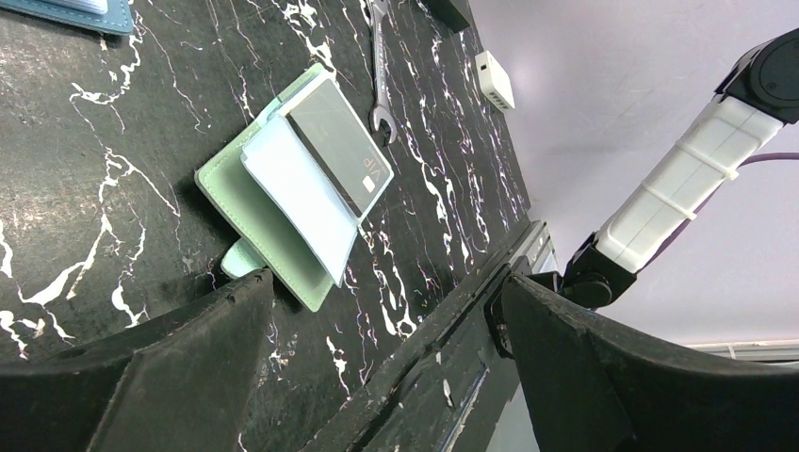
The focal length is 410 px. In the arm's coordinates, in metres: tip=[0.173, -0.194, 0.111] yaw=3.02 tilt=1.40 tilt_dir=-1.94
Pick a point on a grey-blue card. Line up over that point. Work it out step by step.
Grey-blue card: at (330, 141)
Where the gripper would land: (217, 310)
Gap right in the image ≈ 0.048 m
Gap up in the image ≈ 0.120 m
Image right, in the arm's axes = (cos(yaw), sin(yaw)) = (cos(3.02), sin(3.02)) = (-0.993, 0.121)
Image up, in the arm's axes = (-sin(yaw), cos(yaw)) = (-0.121, -0.993)
Move = gap right × image right + gap up × image up = 0.048 × (-0.993, 0.121) + 0.120 × (-0.121, -0.993) = (-0.062, -0.113) m
Target = tip + move = (0.173, -0.194) + (-0.062, -0.113) = (0.111, -0.307) m
Distance to move = √((-0.062)² + (-0.113)²) = 0.129 m
Already lined up (within 0.02 m)? 0.129 ≥ 0.02, so no
